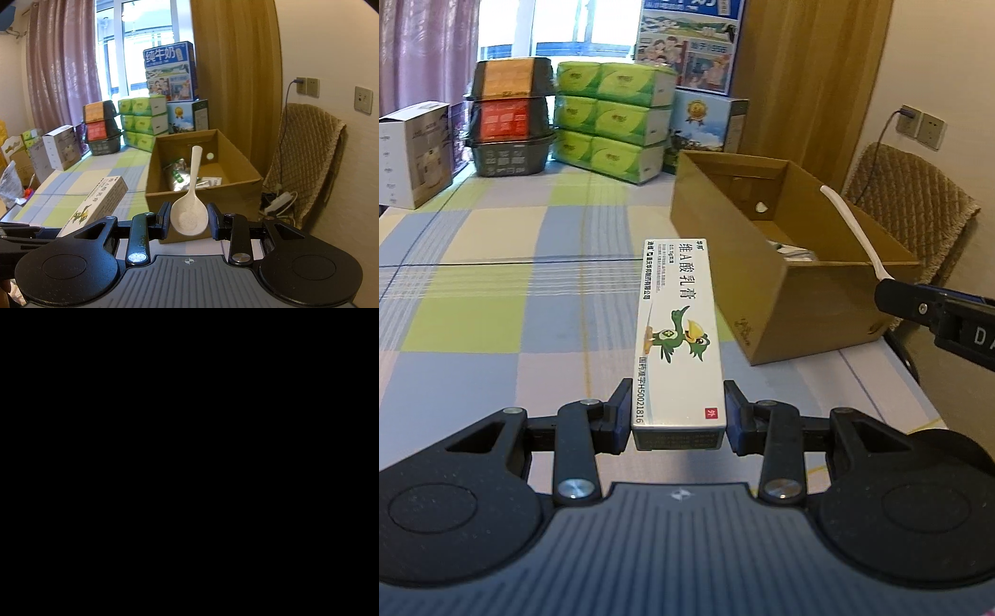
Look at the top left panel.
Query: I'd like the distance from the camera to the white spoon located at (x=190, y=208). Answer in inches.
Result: Approx. 5.8 inches.
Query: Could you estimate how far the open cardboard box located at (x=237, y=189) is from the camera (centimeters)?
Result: Approx. 30.3 centimeters.
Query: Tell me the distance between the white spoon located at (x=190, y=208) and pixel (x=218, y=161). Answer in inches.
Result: Approx. 19.9 inches.
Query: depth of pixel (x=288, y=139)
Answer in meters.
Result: Approx. 0.803 meters.
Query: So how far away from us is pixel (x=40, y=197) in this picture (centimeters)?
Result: Approx. 51.6 centimeters.
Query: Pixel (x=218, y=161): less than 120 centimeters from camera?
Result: Yep.
